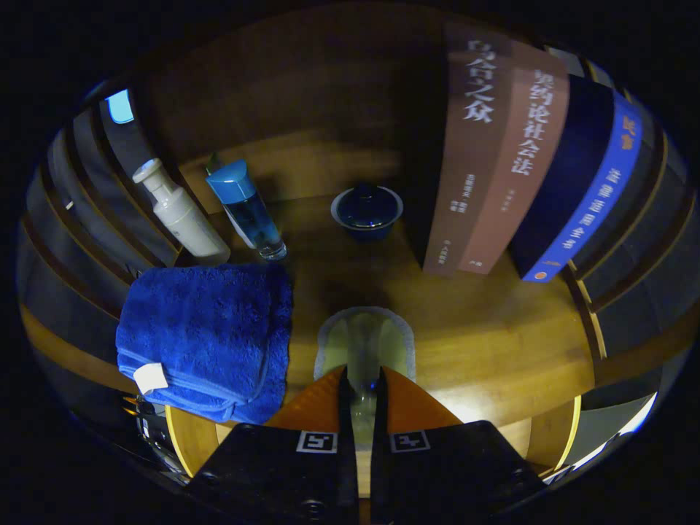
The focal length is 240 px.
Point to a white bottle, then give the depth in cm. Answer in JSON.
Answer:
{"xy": [181, 215], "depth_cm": 20.8}

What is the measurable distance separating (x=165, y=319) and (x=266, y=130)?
0.873 ft

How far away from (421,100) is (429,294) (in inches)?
9.54

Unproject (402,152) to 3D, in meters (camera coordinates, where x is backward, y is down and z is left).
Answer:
(-0.269, -0.162, -0.063)

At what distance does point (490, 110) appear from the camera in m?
0.087

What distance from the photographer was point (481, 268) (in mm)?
224

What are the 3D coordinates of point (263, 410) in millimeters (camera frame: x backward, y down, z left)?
(-153, 140, 75)

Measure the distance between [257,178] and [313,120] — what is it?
131 millimetres

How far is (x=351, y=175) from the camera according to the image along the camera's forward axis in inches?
12.20

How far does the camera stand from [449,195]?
151 millimetres

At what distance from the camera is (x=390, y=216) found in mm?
237

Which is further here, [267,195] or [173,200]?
[267,195]

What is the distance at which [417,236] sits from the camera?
27.3 centimetres

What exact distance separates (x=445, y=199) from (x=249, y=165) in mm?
272

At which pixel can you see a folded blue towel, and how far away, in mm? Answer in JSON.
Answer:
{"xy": [206, 339], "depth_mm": 160}

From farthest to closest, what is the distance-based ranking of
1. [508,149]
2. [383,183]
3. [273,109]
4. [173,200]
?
[383,183]
[273,109]
[173,200]
[508,149]

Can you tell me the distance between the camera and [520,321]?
0.190 m

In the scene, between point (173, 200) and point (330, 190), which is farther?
point (330, 190)

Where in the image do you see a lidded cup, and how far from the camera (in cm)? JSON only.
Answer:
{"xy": [367, 210], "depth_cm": 23.8}

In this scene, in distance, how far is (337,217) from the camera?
24.6cm
